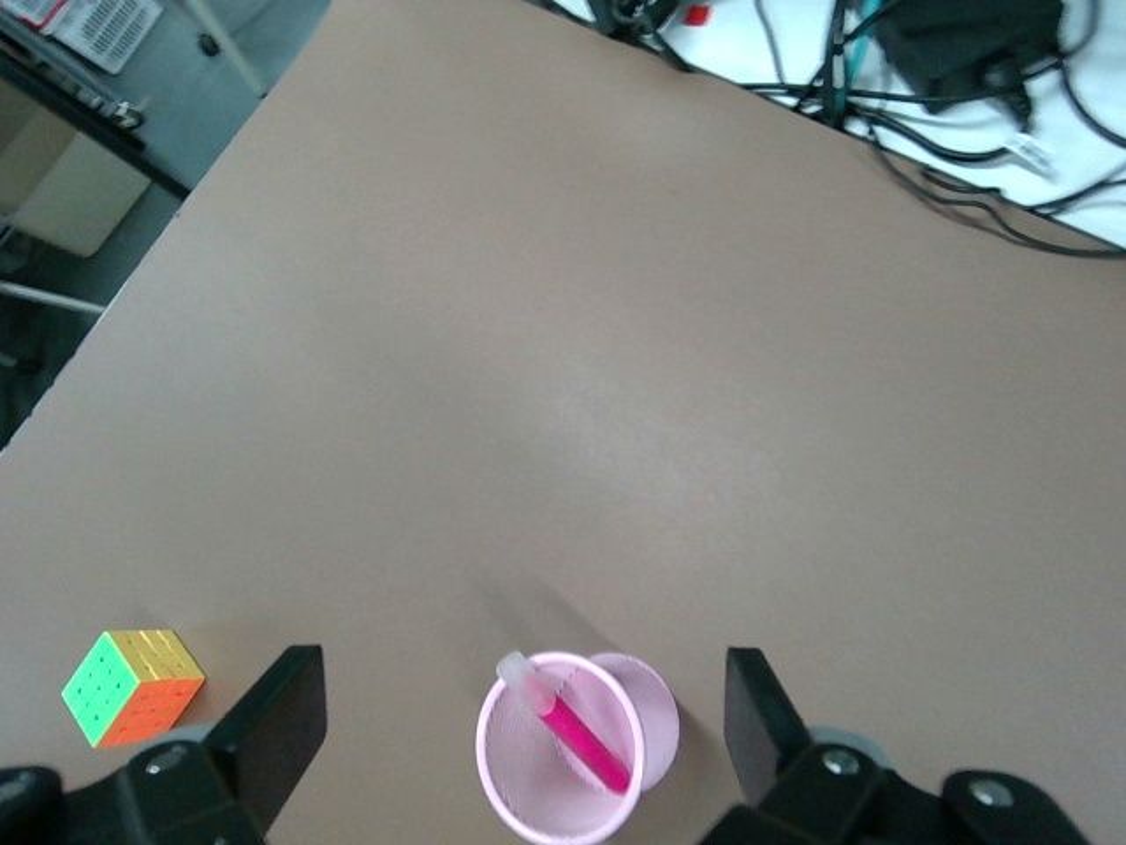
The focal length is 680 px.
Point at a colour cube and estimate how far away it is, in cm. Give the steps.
Pixel: (131, 685)
Edge pixels: (102, 635), (160, 731)
Apparent size = √((160 - 102)² + (731 - 635)²) = 112 px
Real size ≈ 8.9 cm
Distance = focal length × real size / apparent size = 680 × 8.9 / 112 = 54.0 cm
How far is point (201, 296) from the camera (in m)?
0.662
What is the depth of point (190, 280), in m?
0.674
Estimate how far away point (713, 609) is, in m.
0.417
